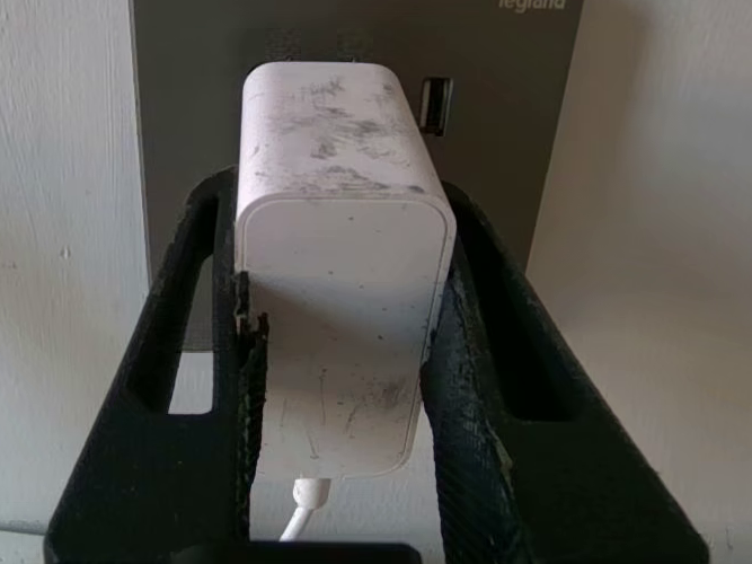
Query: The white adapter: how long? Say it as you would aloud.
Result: Seven centimetres
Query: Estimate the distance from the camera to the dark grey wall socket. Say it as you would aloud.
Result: Sixteen centimetres
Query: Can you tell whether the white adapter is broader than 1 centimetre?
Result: Yes
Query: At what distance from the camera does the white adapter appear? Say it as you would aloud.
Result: Ten centimetres
